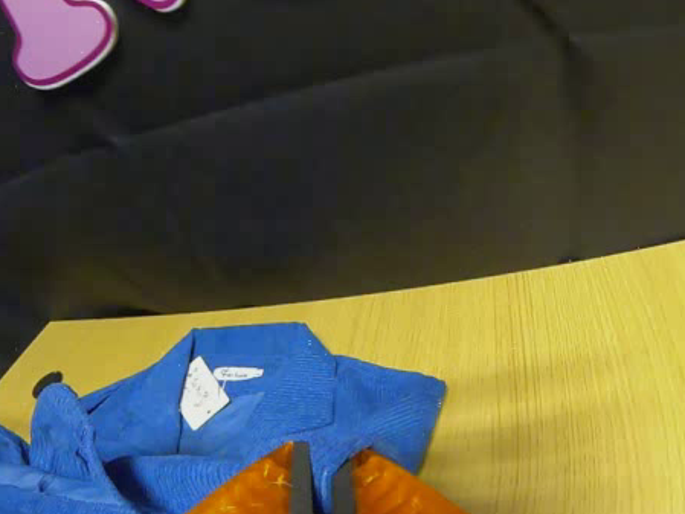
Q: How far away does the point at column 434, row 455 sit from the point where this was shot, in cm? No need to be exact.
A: 31
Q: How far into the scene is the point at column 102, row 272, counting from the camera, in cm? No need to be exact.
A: 52
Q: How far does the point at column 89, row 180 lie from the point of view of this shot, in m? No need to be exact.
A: 0.40
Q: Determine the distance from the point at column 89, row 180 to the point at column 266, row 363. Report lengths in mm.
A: 253
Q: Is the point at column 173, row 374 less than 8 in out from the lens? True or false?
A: False
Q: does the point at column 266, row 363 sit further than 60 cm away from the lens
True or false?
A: False
